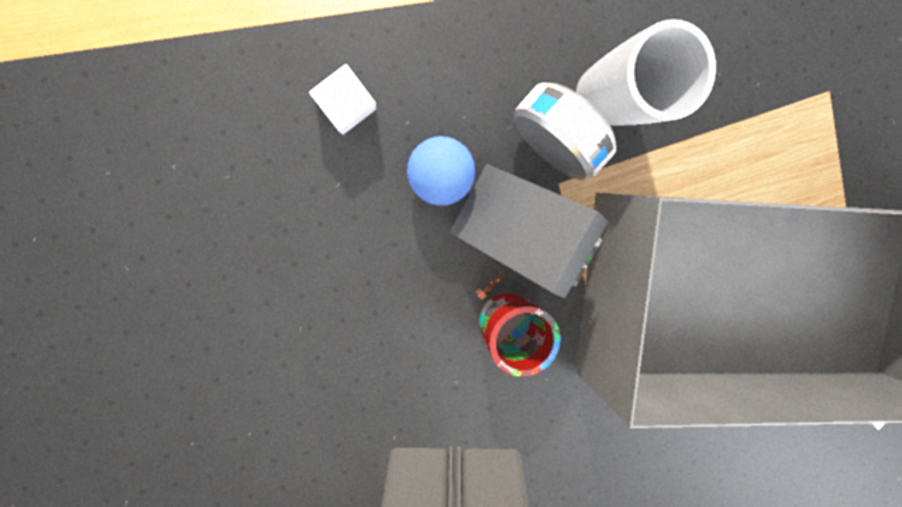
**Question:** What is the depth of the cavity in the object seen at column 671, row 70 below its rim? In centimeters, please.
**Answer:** Around 10 centimeters

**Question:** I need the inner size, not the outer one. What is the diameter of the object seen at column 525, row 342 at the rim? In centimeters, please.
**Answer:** Around 5 centimeters

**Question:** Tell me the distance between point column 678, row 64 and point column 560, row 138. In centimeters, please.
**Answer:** Around 11 centimeters

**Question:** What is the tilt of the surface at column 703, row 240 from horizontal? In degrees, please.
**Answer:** Around 0 degrees

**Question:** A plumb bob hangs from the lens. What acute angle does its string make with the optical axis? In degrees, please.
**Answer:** Around 13 degrees

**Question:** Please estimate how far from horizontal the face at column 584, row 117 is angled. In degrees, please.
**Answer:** Around 8 degrees

